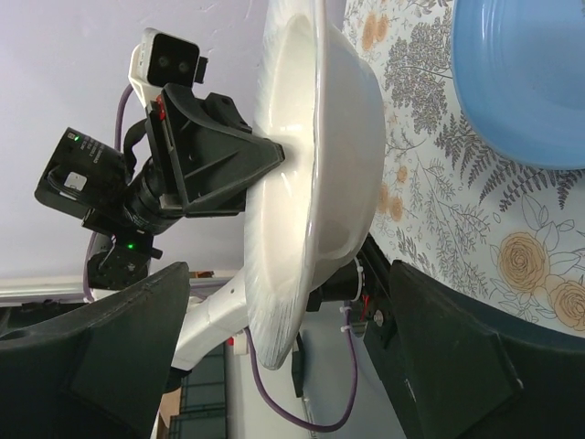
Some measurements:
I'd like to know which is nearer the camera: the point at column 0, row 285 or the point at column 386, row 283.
The point at column 386, row 283, it seems.

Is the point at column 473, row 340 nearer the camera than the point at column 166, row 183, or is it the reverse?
The point at column 473, row 340 is nearer.

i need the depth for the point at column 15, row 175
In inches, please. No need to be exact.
Around 25 inches.

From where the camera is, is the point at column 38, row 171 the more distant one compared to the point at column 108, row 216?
Yes.

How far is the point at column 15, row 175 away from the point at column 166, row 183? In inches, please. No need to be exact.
Somewhere around 21 inches.

